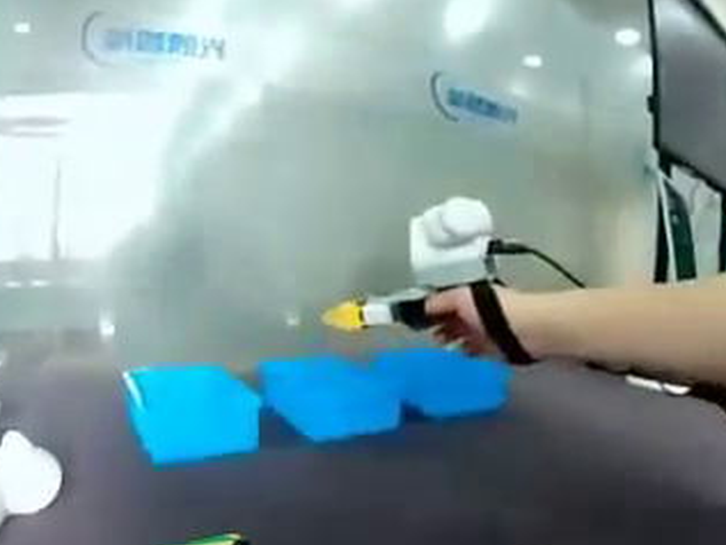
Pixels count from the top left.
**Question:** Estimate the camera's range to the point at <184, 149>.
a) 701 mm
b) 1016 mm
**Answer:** a

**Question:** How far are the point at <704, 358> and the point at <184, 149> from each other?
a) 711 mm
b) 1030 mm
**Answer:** a

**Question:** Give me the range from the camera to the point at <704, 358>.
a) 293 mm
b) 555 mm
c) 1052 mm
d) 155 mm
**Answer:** a

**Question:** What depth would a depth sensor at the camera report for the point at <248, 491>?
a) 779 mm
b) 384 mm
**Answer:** b

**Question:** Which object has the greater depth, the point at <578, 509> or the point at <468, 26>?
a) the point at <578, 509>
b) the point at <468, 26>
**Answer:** b

